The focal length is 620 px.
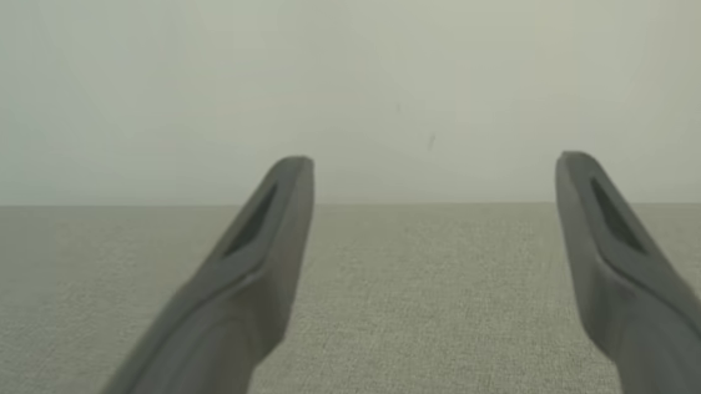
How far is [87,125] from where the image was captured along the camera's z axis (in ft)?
2.490

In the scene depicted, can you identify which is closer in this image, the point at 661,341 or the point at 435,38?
the point at 661,341

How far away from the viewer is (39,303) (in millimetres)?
434

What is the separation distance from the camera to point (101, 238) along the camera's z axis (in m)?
0.521

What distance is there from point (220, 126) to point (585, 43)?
1.306 ft

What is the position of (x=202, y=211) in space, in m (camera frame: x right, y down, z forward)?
(-0.125, 0.011, 0.561)

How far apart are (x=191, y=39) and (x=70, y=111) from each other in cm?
19.0

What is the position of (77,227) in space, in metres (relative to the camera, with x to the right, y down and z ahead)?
(-0.222, 0.024, 0.552)

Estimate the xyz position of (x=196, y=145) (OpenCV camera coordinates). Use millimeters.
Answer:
(-168, -60, 721)

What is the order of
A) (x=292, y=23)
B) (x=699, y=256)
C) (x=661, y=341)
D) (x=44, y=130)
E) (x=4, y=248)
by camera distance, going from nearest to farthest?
(x=661, y=341) → (x=699, y=256) → (x=4, y=248) → (x=292, y=23) → (x=44, y=130)

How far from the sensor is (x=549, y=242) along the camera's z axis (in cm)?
40.6

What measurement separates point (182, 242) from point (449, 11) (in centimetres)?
31.0

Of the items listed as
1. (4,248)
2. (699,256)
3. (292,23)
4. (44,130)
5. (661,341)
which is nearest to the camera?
(661,341)

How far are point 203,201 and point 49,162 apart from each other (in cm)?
20.3

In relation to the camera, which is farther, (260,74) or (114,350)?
(260,74)

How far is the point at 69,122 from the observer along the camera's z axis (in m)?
0.766

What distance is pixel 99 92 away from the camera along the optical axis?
0.736 metres

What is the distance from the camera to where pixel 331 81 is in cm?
63.6

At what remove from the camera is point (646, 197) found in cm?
57.0

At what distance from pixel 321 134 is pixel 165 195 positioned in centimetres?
21.7

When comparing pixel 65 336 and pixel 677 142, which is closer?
pixel 65 336

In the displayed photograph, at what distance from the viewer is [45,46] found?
73.5cm

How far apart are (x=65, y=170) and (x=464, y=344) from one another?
2.068 ft
